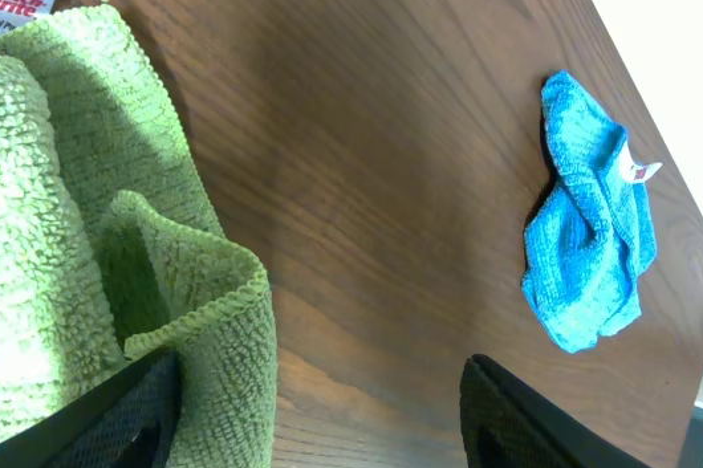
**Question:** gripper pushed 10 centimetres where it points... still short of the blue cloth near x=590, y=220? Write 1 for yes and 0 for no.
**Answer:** 1

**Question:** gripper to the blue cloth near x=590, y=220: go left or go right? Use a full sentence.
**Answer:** The blue cloth near x=590, y=220 lies to the gripper's right.

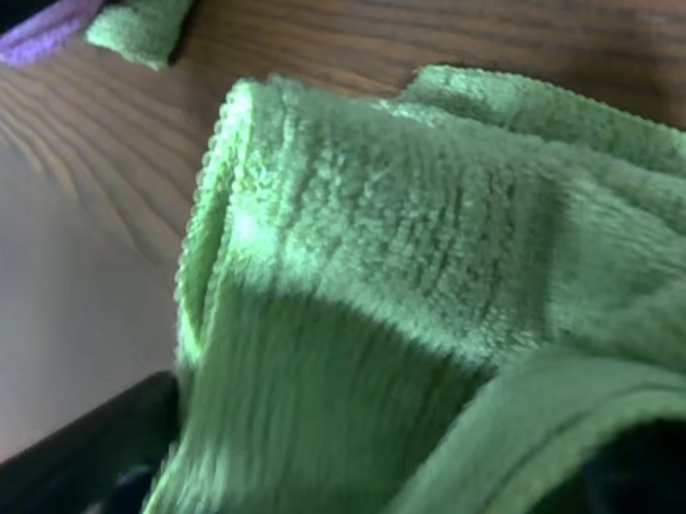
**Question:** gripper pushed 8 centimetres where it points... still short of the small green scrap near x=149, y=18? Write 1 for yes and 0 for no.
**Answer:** 1

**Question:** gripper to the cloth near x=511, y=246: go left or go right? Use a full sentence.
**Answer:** The cloth near x=511, y=246 lies to the gripper's right.

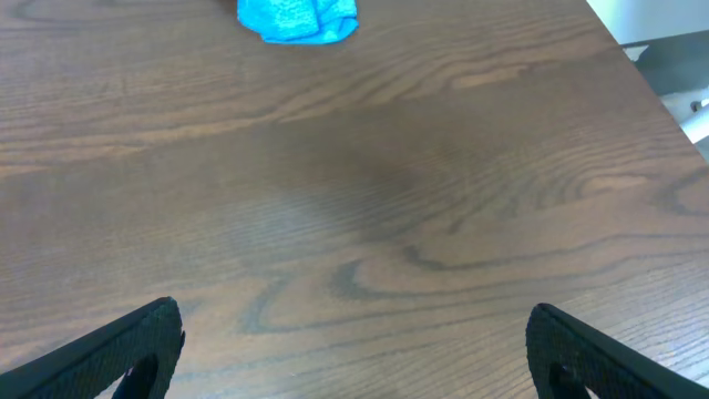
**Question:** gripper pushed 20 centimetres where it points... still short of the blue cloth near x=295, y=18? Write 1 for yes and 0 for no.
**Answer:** 1

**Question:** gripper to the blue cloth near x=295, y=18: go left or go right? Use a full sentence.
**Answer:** The blue cloth near x=295, y=18 lies to the gripper's left.

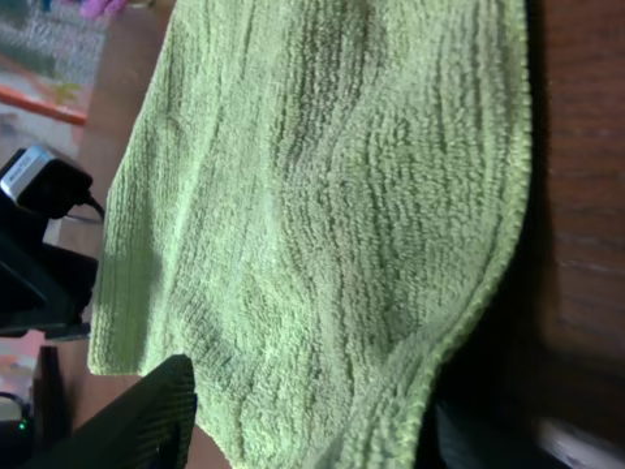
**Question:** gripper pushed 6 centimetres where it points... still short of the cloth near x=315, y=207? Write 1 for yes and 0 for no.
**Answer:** 0

